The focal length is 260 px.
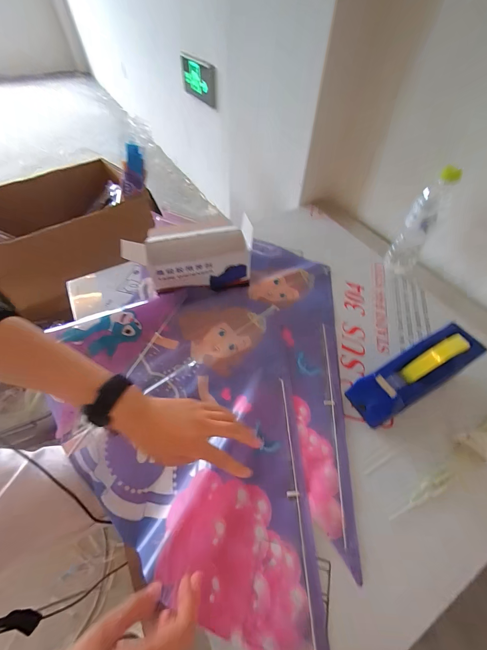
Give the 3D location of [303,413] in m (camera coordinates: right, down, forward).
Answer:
(0.101, 0.150, 0.439)

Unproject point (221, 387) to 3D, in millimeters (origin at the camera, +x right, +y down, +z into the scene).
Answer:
(-39, 110, 461)

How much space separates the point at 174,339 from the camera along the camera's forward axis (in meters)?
0.526

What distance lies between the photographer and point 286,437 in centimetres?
41.9

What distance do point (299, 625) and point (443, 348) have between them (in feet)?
1.247

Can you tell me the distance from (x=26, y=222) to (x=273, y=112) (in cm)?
113.1

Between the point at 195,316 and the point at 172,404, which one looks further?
the point at 195,316

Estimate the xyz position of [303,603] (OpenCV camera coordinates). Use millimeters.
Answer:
(69, 322, 303)

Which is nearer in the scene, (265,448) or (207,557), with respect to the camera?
(207,557)

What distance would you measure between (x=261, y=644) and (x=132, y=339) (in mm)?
455

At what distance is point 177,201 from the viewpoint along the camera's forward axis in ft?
5.217

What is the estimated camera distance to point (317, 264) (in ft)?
2.129

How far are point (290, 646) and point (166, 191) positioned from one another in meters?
1.851

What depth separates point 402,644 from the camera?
11.40 inches

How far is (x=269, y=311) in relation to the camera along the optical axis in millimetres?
562

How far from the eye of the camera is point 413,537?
34.2 cm

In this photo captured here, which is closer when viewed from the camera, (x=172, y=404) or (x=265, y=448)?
(x=172, y=404)

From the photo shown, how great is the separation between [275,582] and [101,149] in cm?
278.5

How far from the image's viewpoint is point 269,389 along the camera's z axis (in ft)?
1.509

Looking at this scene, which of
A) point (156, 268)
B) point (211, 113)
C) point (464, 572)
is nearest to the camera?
point (464, 572)

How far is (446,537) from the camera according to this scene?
1.114 feet

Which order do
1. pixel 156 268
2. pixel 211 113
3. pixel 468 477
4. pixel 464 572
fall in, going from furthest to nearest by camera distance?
pixel 211 113
pixel 156 268
pixel 468 477
pixel 464 572

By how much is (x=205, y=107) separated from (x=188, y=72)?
14.4 cm
